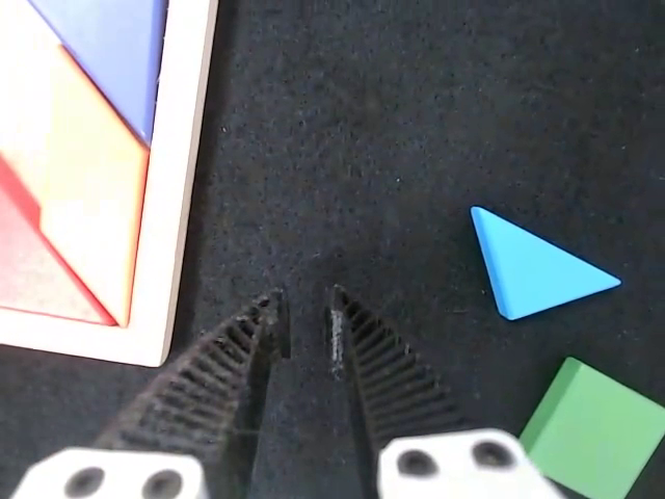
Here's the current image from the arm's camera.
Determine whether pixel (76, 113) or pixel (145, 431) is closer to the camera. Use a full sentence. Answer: Comparing pixel (76, 113) and pixel (145, 431), the smaller distance from the camera belongs to pixel (145, 431).
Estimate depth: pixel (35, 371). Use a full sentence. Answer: From the viewpoint of this photo, pixel (35, 371) is 13.9 cm away.
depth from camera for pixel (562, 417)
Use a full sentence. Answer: Relative to the camera, pixel (562, 417) sits at a depth of 14.0 cm.
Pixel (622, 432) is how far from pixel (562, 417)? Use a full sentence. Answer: distance from pixel (562, 417) to pixel (622, 432) is roughly 1.9 cm
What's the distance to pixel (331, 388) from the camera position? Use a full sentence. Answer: Measured from the camera, pixel (331, 388) is 14.4 cm away.
